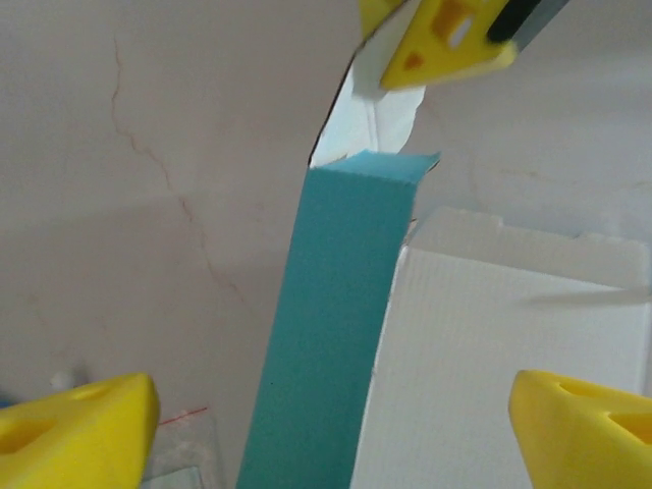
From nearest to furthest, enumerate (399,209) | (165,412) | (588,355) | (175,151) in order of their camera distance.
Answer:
1. (399,209)
2. (588,355)
3. (165,412)
4. (175,151)

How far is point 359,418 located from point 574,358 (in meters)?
0.182

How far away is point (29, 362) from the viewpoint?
25.0cm

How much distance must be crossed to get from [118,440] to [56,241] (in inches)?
9.10

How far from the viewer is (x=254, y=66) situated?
0.871 ft

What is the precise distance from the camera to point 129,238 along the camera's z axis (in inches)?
10.06

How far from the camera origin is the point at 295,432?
89 mm

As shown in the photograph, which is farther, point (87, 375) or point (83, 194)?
point (83, 194)

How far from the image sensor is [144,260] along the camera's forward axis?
0.827 ft

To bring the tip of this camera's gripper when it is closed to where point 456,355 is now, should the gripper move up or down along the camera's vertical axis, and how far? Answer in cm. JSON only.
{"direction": "down", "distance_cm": 2.7}

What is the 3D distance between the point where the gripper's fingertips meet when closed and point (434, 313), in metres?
0.145

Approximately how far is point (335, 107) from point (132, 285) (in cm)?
20.4

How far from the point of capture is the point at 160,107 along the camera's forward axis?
10.58 inches

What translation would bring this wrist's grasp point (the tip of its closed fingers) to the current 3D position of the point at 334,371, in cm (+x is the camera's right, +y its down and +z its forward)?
(0.0, -0.7, -0.6)

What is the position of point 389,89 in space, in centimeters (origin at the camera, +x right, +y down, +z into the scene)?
(1.9, -4.7, 12.2)

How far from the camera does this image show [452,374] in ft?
0.720

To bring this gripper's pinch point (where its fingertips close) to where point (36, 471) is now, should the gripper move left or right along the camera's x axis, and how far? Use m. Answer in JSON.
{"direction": "left", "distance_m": 0.044}

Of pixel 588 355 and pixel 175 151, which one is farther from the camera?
pixel 175 151

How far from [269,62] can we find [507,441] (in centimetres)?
26.8

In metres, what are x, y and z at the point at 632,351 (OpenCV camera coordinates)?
(0.162, 0.057, 0.211)

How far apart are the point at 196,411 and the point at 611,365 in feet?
0.758

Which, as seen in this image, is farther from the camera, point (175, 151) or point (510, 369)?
point (175, 151)

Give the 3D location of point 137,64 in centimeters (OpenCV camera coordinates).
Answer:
(-13.2, -12.5, 27.7)

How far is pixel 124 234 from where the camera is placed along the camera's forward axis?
25.6 cm

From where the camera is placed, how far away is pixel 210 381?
23.5 centimetres

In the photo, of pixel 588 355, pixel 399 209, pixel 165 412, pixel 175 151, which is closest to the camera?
pixel 399 209
